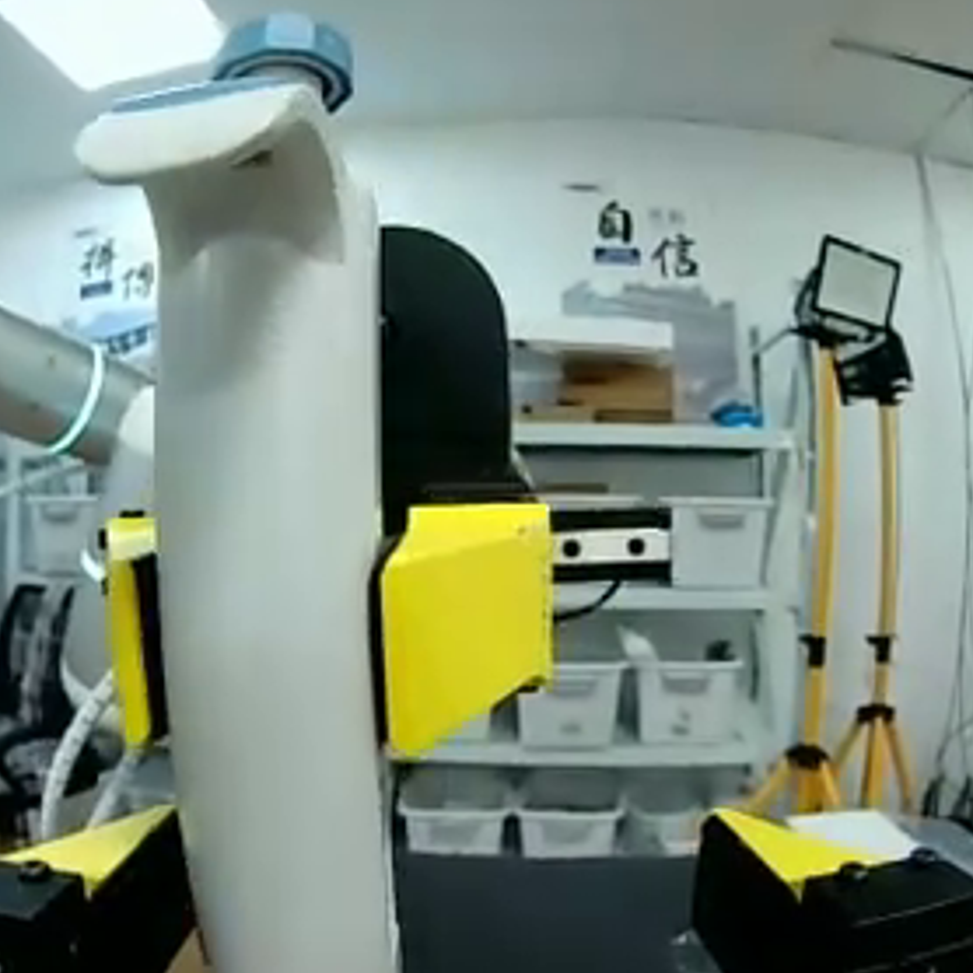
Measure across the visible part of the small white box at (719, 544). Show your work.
True span ≈ 22.8 cm
Edge pixels: (719, 498), (719, 586)
Apparent span = 586 − 498 = 88 px
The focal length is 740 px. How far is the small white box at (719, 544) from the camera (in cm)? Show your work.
Depth = focal length × true span / apparent span = 740 × 22.8 / 88 = 191.7 cm
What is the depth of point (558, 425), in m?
1.834
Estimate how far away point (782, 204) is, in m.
2.253
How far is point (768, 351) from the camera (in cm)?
223.2
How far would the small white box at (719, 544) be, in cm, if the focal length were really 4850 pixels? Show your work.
Depth = focal length × true span / apparent span = 4850 × 22.8 / 88 = 1256.6 cm
